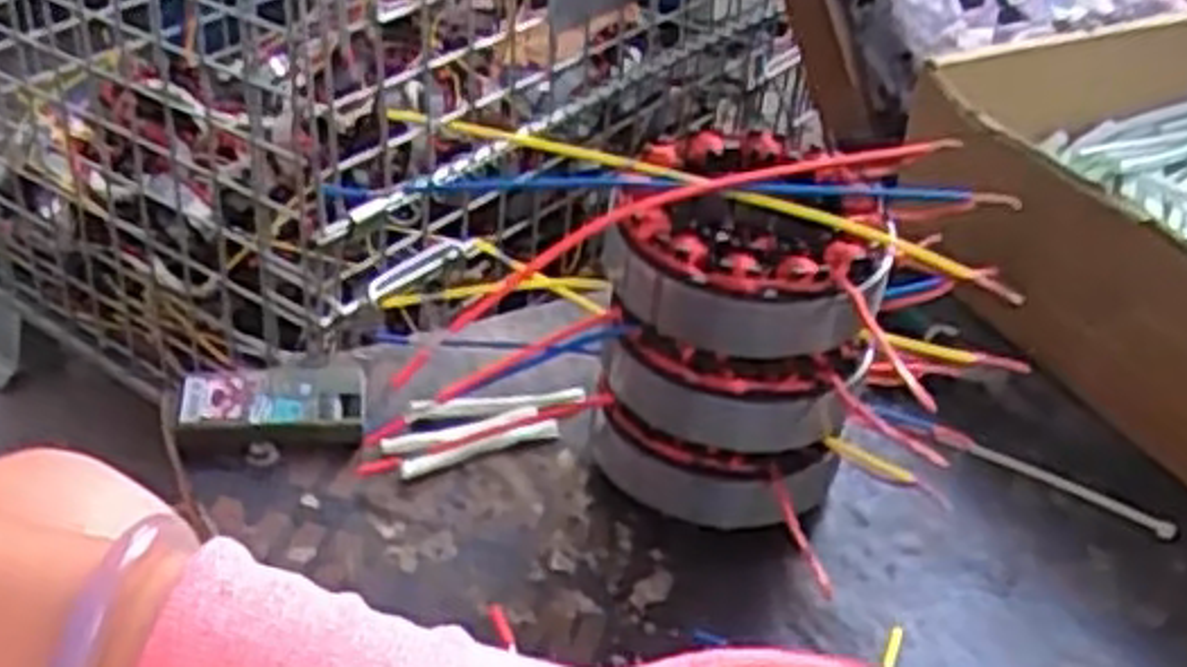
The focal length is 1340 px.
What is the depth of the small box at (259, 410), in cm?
49.0
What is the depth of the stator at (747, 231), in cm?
42.6
